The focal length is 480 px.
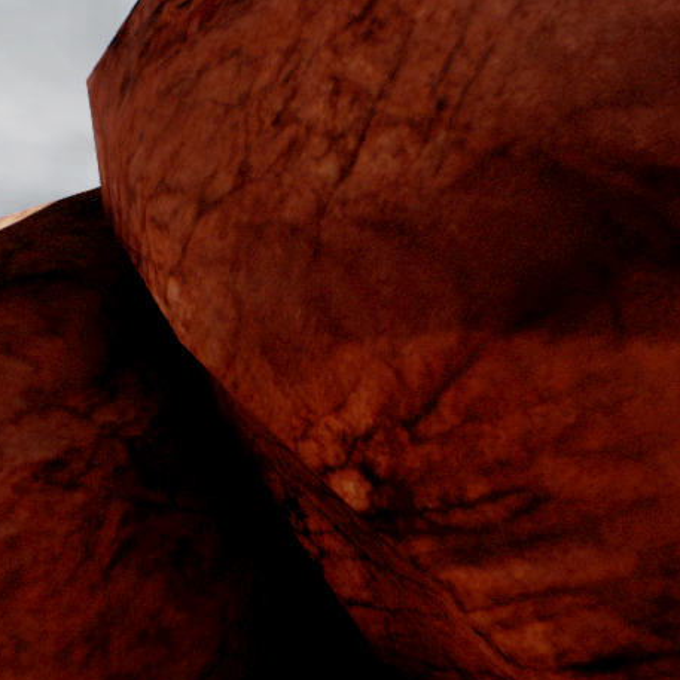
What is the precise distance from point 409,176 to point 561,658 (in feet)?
13.5

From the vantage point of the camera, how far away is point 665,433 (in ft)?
11.4

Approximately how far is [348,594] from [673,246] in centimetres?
597

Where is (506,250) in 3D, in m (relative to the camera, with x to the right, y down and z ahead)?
(1.20, -0.67, 3.54)

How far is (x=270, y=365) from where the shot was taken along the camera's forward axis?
477 centimetres

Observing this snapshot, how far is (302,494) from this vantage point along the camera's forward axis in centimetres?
660

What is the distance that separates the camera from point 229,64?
195 inches

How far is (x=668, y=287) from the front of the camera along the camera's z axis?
3120 mm

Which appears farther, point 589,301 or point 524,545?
point 524,545

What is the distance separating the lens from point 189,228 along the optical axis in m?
5.08

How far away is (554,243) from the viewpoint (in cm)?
337

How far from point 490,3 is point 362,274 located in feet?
7.52

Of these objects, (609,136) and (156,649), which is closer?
(609,136)

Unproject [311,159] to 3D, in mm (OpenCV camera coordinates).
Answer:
(-285, -1768, 4479)

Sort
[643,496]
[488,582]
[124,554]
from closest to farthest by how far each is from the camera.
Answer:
[643,496]
[488,582]
[124,554]

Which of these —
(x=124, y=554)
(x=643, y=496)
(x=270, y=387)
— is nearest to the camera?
(x=643, y=496)

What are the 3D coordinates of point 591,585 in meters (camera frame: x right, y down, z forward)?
(1.93, 1.88, 4.10)

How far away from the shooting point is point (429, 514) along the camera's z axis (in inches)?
171

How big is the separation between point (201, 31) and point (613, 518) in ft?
20.7

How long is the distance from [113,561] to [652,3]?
23.9 ft

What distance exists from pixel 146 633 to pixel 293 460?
268 centimetres

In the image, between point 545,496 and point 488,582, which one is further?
point 488,582

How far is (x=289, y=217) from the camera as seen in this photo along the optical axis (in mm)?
4595
